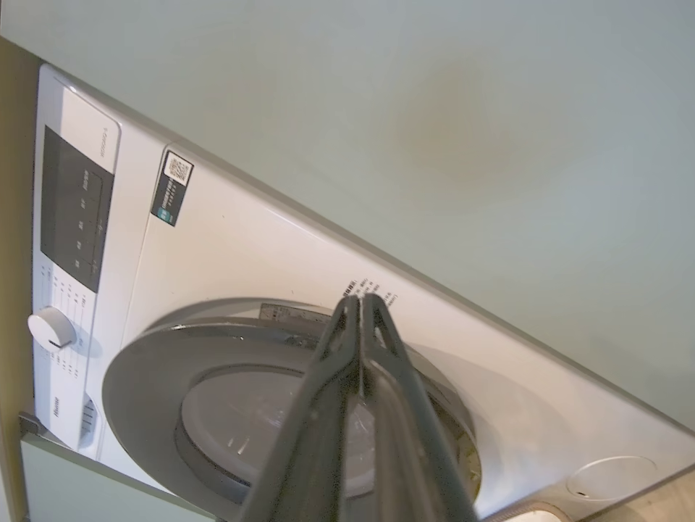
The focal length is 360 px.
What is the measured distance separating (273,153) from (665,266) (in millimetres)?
333

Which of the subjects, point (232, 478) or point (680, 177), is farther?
point (232, 478)

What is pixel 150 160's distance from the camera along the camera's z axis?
29.7cm

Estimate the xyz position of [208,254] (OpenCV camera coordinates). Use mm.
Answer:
(-127, -6, 331)

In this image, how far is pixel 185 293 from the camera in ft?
1.189

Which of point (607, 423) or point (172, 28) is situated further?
point (607, 423)

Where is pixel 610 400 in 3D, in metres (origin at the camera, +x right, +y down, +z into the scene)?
(0.280, 0.149, 0.356)

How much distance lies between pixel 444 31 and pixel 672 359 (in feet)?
1.203

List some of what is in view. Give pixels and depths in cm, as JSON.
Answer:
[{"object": "white knob", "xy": [50, 330], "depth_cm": 41.6}, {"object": "door", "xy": [148, 376], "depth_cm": 41.6}]

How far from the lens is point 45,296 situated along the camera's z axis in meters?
0.417

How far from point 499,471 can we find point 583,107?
17.06 inches

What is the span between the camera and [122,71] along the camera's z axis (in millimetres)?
262

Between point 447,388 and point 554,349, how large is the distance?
11.5 cm

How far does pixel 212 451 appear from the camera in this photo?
0.521m

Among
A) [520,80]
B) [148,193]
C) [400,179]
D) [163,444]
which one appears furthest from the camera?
[163,444]

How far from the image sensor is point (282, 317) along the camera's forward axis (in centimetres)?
36.1

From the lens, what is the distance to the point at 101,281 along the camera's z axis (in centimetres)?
37.7

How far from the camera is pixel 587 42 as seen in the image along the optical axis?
0.691 feet
